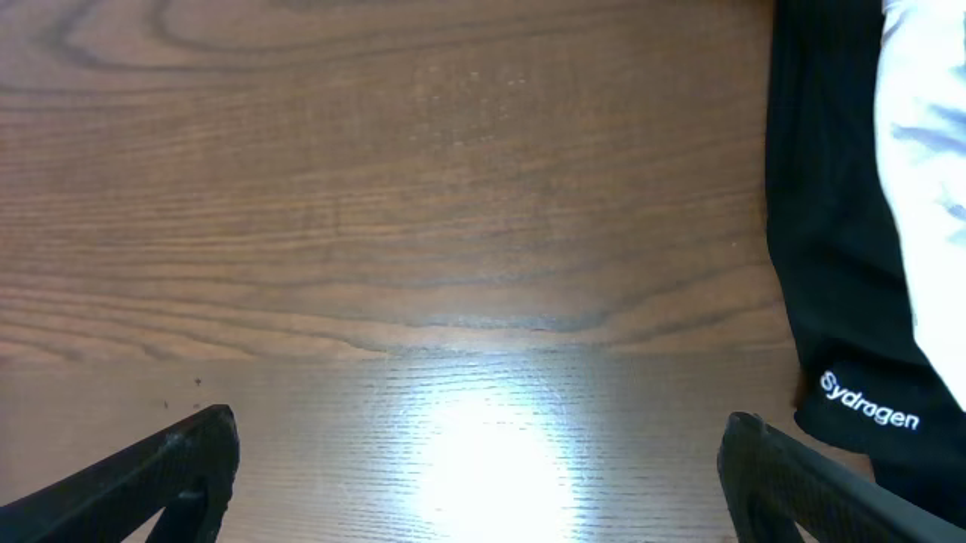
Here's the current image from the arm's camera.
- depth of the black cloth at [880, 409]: 245 millimeters.
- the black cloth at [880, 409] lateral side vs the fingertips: Right.
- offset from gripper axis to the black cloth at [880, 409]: 203 millimeters right, 95 millimeters down.
